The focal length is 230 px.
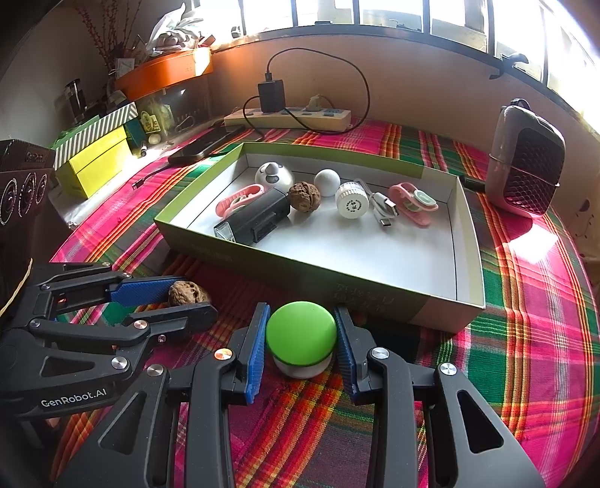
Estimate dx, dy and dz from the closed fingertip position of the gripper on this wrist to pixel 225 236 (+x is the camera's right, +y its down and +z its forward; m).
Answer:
(-0.051, -0.047, 0.024)

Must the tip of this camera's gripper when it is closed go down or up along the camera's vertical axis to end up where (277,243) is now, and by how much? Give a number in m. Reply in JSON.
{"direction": "up", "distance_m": 0.043}

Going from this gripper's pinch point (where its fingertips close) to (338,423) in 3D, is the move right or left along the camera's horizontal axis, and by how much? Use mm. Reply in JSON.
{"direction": "right", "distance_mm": 20}

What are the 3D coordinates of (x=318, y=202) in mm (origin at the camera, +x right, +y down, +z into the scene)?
(17, -42, 192)

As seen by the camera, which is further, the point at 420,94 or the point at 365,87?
the point at 365,87

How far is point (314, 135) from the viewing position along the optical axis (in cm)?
34.8

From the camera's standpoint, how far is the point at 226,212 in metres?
0.19

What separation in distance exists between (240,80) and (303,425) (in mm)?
655

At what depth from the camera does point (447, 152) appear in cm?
30.7

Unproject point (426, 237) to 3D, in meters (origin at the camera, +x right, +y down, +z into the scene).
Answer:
(0.109, -0.012, 0.175)

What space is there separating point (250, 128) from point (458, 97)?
428 millimetres

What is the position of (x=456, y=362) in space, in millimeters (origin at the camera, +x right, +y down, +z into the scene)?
(98, 69, 107)

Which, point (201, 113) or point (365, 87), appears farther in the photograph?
point (201, 113)

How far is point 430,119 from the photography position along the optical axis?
0.36 metres

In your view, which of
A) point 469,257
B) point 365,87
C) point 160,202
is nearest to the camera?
point 469,257

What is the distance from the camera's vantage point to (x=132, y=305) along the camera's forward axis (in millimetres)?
121

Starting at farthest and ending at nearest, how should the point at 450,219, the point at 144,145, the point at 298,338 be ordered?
the point at 144,145
the point at 450,219
the point at 298,338

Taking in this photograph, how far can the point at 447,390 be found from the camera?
0.175 ft

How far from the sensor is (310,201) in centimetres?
18.7

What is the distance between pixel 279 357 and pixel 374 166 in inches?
7.65

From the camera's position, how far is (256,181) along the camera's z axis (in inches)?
8.58

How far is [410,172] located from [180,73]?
515 mm

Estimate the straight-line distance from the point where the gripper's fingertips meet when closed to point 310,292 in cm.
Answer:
1.8

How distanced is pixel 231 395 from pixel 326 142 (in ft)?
1.10

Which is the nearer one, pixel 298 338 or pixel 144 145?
pixel 298 338

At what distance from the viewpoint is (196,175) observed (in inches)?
10.99

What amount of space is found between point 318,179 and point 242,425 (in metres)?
0.20
